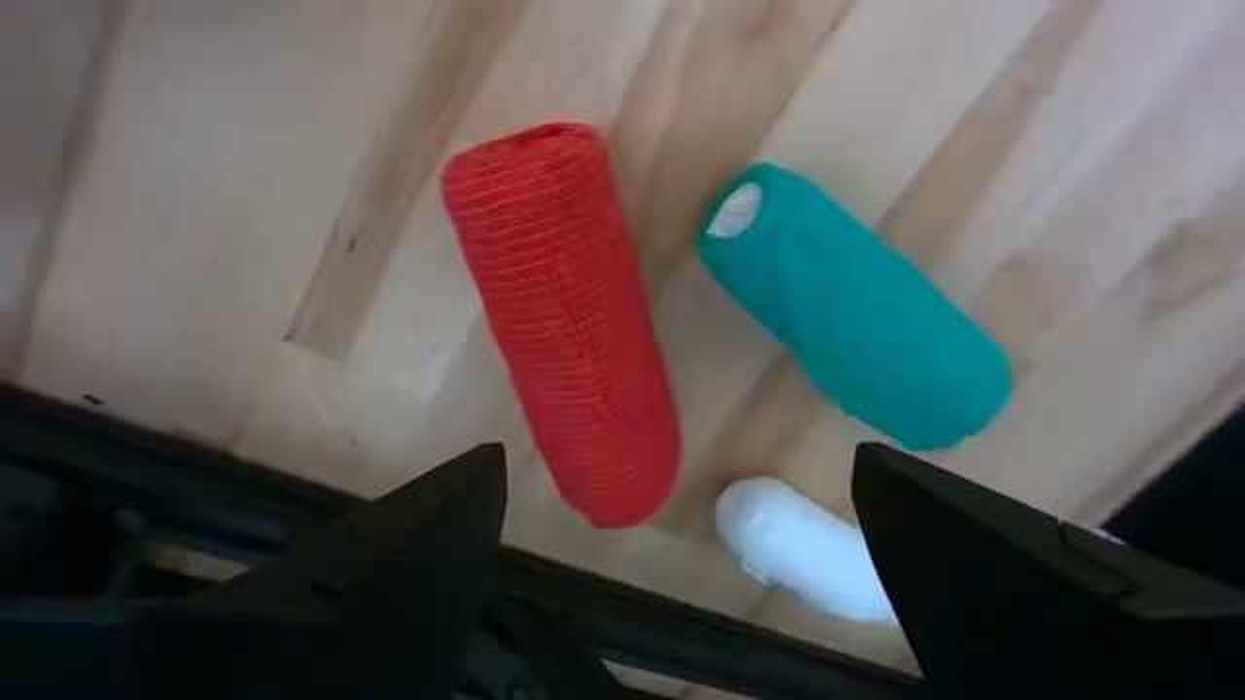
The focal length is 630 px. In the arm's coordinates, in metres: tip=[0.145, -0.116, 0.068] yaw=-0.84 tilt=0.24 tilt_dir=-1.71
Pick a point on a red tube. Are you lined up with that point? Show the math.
Red tube: pixel (565, 310)
Where the gripper would land: (641, 338)
Error right in the image: about -0.018 m
Error up in the image: about 0.010 m
Image right, in the arm's axes = (cos(yaw), sin(yaw)) = (cos(-0.84), sin(-0.84)) = (0.667, -0.745)
Image up, in the arm's axes = (-sin(yaw), cos(yaw)) = (0.745, 0.667)
Move = error right * image right + error up * image up = -0.018 * (0.667, -0.745) + 0.010 * (0.745, 0.667) = (-0.005, 0.020) m
New position = tip + move = (0.145, -0.116) + (-0.005, 0.020) = (0.140, -0.096) m
Length of the move = sqrt((-0.005)^2 + 0.020^2) = 0.021 m
Lined up (within 0.02 m)? 0.021 >= 0.02, so no
